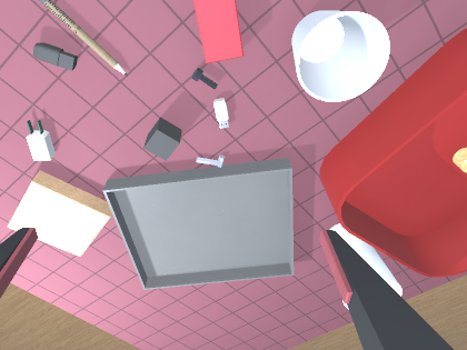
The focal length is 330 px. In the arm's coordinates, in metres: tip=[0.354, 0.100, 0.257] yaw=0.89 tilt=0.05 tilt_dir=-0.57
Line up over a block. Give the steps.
Block: pixel (218, 20)
Going straight down, the gripper lands at: (198, 35)
Error right in the picture ~ 0.020 m
Error up in the picture ~ 0.021 m
Picture right, in the arm's axes = (cos(yaw), sin(yaw)) = (cos(0.89), sin(0.89)) = (0.629, 0.777)
Picture up, in the arm's axes = (-sin(yaw), cos(yaw)) = (-0.777, 0.629)
Move = error right * picture right + error up * picture up = 0.020 * (0.629, 0.777) + 0.021 * (-0.777, 0.629) = (-0.004, 0.029) m
Target = tip + move = (0.354, 0.100) + (-0.004, 0.029) = (0.350, 0.129) m
Distance to move = sqrt((-0.004)**2 + 0.029**2) = 0.029 m
Lined up before moving (within 0.02 m)? 0.029 >= 0.02, so no
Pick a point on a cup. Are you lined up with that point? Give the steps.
Cup: pixel (339, 53)
Going straight down, the gripper lands at: (198, 35)
Error right in the picture ~ 0.158 m
Error up in the picture ~ -0.016 m
Picture right, in the arm's axes = (cos(yaw), sin(yaw)) = (cos(0.89), sin(0.89)) = (0.629, 0.777)
Picture up, in the arm's axes = (-sin(yaw), cos(yaw)) = (-0.777, 0.629)
Move = error right * picture right + error up * picture up = 0.158 * (0.629, 0.777) + (-0.016) * (-0.777, 0.629) = (0.112, 0.113) m
Target = tip + move = (0.354, 0.100) + (0.112, 0.113) = (0.466, 0.213) m
Distance to move = sqrt(0.112**2 + 0.113**2) = 0.159 m
Lined up (within 0.02 m)? 0.159 >= 0.02, so no
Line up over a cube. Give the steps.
Cube: pixel (162, 139)
Going straight down, the gripper lands at: (198, 35)
Error right in the picture ~ -0.044 m
Error up in the picture ~ -0.117 m
Picture right, in the arm's axes = (cos(yaw), sin(yaw)) = (cos(0.89), sin(0.89)) = (0.629, 0.777)
Picture up, in the arm's axes = (-sin(yaw), cos(yaw)) = (-0.777, 0.629)
Move = error right * picture right + error up * picture up = -0.044 * (0.629, 0.777) + (-0.117) * (-0.777, 0.629) = (0.063, -0.108) m
Target = tip + move = (0.354, 0.100) + (0.063, -0.108) = (0.417, -0.008) m
Distance to move = sqrt(0.063**2 + (-0.108)**2) = 0.125 m
Lined up before moving (within 0.02 m)? 0.125 >= 0.02, so no
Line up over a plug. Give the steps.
Plug: pixel (221, 112)
Going straight down, the gripper lands at: (198, 35)
Error right in the picture ~ 0.028 m
Error up in the picture ~ -0.092 m
Picture right, in the arm's axes = (cos(yaw), sin(yaw)) = (cos(0.89), sin(0.89)) = (0.629, 0.777)
Picture up, in the arm's axes = (-sin(yaw), cos(yaw)) = (-0.777, 0.629)
Move = error right * picture right + error up * picture up = 0.028 * (0.629, 0.777) + (-0.092) * (-0.777, 0.629) = (0.089, -0.036) m
Target = tip + move = (0.354, 0.100) + (0.089, -0.036) = (0.443, 0.064) m
Distance to move = sqrt(0.089**2 + (-0.036)**2) = 0.096 m
Lined up before moving (within 0.02 m)? 0.096 >= 0.02, so no
